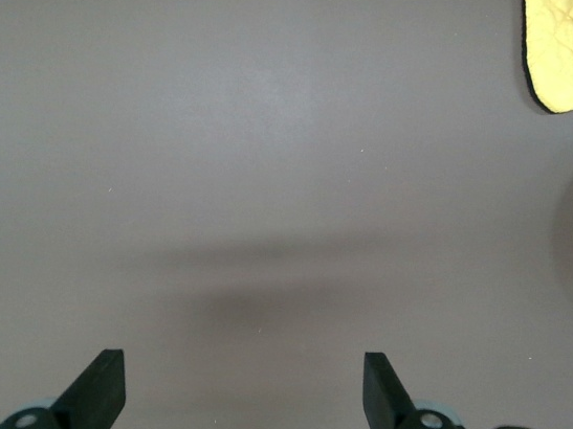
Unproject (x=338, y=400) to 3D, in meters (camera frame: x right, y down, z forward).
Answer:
(0.074, 0.265, 0.585)

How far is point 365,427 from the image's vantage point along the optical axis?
0.59 metres

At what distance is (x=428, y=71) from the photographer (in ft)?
1.75

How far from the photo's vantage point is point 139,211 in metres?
0.54

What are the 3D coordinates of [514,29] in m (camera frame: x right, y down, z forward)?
(0.297, -0.241, 0.531)

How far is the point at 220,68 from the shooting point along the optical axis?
1.702ft

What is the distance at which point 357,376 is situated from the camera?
58.1cm

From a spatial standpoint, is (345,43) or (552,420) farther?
(552,420)

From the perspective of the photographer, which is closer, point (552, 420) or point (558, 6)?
point (558, 6)

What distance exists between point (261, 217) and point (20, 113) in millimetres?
344

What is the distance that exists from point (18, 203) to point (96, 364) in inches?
19.52

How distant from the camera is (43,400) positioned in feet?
1.85

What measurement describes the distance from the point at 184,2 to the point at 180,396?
534 mm

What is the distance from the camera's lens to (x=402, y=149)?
54.3 cm

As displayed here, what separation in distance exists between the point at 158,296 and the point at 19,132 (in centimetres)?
28.5

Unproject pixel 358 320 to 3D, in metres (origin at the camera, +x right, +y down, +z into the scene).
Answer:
(0.100, 0.148, 0.571)

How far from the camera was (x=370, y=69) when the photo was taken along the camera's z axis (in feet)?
1.73

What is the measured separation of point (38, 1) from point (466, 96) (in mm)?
568

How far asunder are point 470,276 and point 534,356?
154mm

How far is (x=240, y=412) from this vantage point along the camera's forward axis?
580mm
